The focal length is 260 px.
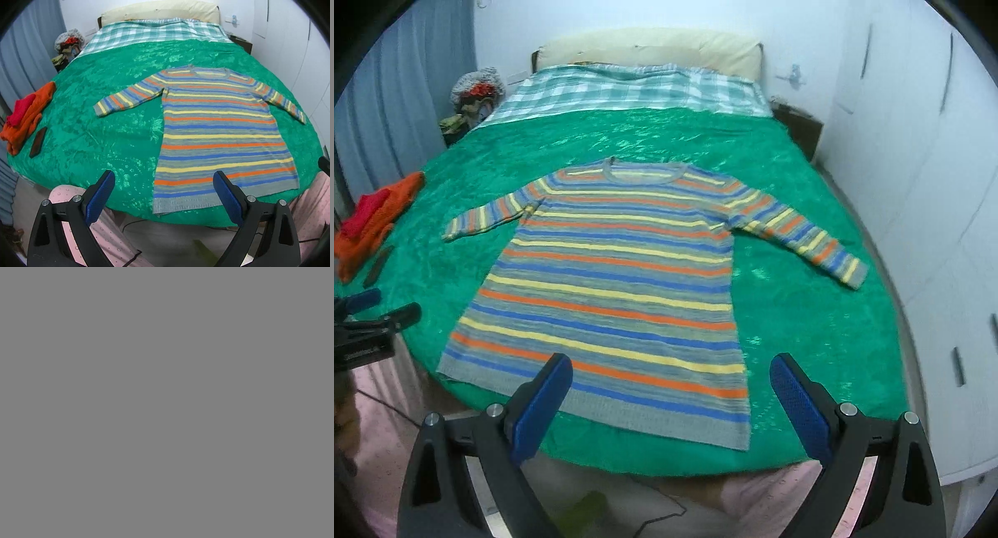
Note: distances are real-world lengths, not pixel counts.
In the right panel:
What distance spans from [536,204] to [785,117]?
157.5cm

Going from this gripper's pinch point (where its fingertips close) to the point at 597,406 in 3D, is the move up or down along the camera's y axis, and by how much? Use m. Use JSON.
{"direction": "down", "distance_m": 0.097}

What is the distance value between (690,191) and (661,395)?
0.387 meters

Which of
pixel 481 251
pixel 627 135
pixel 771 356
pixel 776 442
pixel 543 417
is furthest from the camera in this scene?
pixel 627 135

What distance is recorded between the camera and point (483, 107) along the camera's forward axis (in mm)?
1417

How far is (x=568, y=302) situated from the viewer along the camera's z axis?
321 mm

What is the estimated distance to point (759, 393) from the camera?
24.5cm

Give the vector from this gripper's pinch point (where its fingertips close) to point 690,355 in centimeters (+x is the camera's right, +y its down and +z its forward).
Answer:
(2.3, 5.0, 15.1)

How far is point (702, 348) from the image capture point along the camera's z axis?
0.939ft

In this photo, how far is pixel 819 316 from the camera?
0.994 feet

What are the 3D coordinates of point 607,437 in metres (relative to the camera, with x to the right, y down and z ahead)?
(-0.063, 0.161, 0.217)

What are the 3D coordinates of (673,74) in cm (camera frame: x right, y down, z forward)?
(2.9, -122.1, 115.1)

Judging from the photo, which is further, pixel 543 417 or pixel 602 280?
pixel 602 280

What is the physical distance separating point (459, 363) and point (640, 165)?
20.99 inches

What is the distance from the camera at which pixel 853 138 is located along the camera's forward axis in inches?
44.01

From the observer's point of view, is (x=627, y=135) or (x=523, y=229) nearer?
(x=523, y=229)

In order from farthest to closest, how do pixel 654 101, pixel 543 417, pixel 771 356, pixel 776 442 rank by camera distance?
pixel 654 101 → pixel 771 356 → pixel 776 442 → pixel 543 417

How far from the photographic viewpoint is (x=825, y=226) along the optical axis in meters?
0.418

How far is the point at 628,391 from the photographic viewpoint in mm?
250

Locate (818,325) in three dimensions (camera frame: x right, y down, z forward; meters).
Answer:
(0.200, 0.061, 0.295)

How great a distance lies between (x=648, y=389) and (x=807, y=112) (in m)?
2.064

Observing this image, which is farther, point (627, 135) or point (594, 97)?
point (594, 97)

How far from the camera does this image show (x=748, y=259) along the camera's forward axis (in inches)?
14.79

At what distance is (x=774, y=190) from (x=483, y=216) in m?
0.636

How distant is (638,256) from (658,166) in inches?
11.21

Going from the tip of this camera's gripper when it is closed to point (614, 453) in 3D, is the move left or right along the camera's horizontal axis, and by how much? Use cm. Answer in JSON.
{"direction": "left", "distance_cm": 5.5}

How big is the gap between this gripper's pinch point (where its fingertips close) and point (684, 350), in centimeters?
16.2
